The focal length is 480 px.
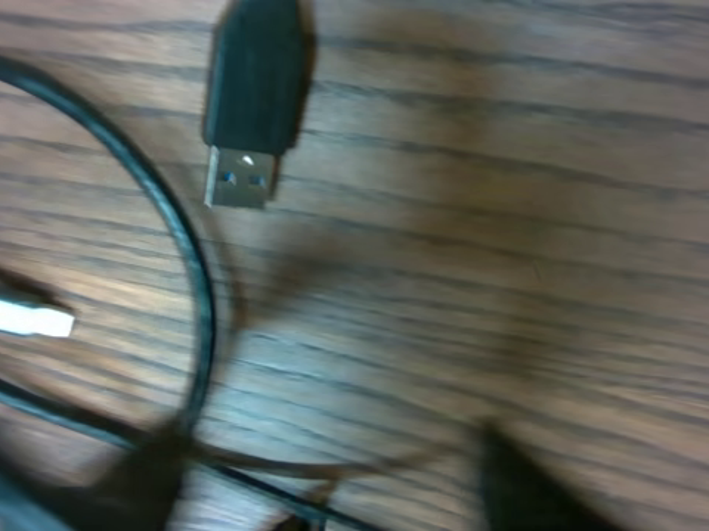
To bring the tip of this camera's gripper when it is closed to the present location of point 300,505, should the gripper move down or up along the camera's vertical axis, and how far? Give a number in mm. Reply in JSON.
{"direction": "down", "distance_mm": 34}

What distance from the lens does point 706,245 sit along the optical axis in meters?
0.099

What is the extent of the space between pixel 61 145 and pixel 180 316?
4.7 cm

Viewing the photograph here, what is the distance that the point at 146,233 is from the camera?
10.9cm

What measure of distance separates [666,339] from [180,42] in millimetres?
121

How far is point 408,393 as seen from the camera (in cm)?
11.8

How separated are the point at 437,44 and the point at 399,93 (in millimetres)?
11

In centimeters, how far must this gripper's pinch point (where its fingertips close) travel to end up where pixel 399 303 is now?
3.3

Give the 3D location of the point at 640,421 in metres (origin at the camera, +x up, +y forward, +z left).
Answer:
(-0.037, 0.115, -0.068)

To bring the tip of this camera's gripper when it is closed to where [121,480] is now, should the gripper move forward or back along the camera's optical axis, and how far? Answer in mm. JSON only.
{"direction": "back", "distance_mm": 30}

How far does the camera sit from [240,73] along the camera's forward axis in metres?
0.090

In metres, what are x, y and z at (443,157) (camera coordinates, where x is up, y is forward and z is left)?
(0.022, 0.097, -0.018)

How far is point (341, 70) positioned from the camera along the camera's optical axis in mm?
93

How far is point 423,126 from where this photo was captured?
9.5cm

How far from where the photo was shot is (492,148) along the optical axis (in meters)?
0.096

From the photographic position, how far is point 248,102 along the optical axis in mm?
92

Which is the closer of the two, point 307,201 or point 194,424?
point 307,201

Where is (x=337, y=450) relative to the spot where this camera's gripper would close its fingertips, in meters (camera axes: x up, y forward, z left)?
(-0.015, 0.032, 0.001)

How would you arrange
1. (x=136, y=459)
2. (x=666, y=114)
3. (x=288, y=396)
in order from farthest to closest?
(x=288, y=396)
(x=666, y=114)
(x=136, y=459)

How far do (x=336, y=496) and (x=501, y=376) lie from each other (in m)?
0.058

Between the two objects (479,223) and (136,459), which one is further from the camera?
(479,223)

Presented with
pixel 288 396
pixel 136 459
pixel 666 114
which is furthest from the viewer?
pixel 288 396

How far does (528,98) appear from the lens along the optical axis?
3.61 inches

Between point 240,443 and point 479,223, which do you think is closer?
point 479,223

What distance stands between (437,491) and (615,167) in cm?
9.2

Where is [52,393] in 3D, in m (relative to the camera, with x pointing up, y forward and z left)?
(-0.035, 0.129, 0.084)
